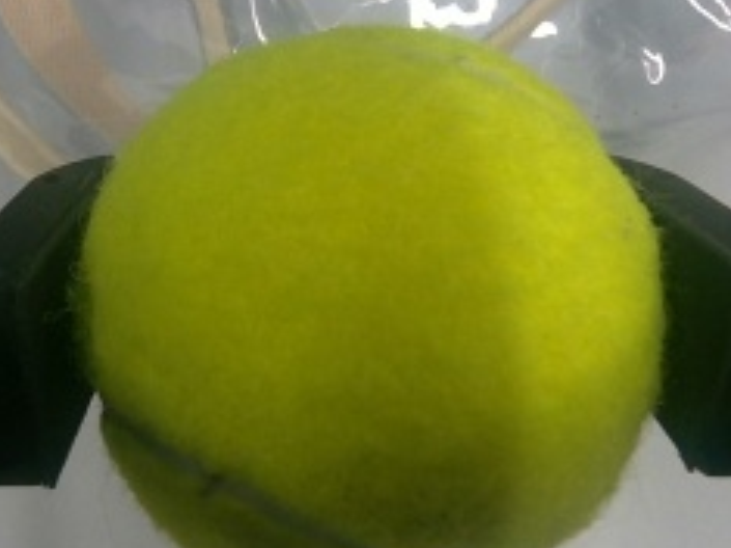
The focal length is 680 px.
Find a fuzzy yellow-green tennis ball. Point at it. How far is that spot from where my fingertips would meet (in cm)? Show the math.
Where the fingertips would meet: pixel (354, 253), depth ≈ 11.2 cm
Fuzzy yellow-green tennis ball: pixel (371, 250), depth ≈ 6.6 cm
Forward = object depth − fingertip depth = 6.6 − 11.2 = -4.6 cm
Right of the fingertips ≈ -0.2 cm
Down from the fingertips ≈ -0.3 cm
Straight-line distance = √(forward² + right² + down²) = √((-4.6)² + (-0.2)² + (-0.3)²) = 4.6 cm
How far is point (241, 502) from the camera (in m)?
0.066
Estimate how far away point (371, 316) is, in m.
0.065
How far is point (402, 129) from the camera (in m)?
0.072
